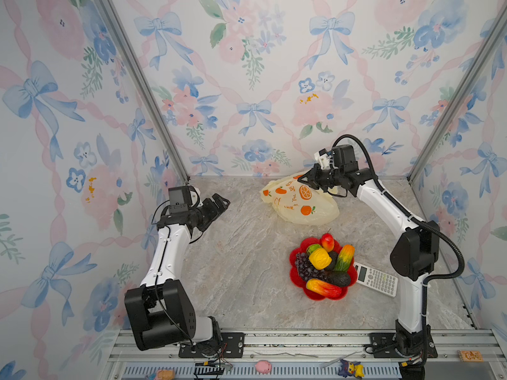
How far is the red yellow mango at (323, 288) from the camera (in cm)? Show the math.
Edges: (306, 282), (340, 294)
Actual size: about 12.2 cm
Size in pixels = sqrt((340 - 306)^2 + (294 - 282)^2) = 36 px
Focal length: about 240 px
Distance = focal length * actual size / size in pixels = 240 * 12.2 / 36 = 81.3 cm
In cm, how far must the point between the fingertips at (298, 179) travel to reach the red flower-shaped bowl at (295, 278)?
36.4
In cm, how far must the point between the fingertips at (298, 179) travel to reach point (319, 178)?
10.7
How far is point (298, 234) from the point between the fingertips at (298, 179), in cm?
27.2
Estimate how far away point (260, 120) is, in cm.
104.3
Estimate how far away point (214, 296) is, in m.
0.86
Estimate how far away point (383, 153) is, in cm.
118.0
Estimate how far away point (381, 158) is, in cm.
120.3
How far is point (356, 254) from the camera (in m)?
0.97
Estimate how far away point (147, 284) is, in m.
0.44
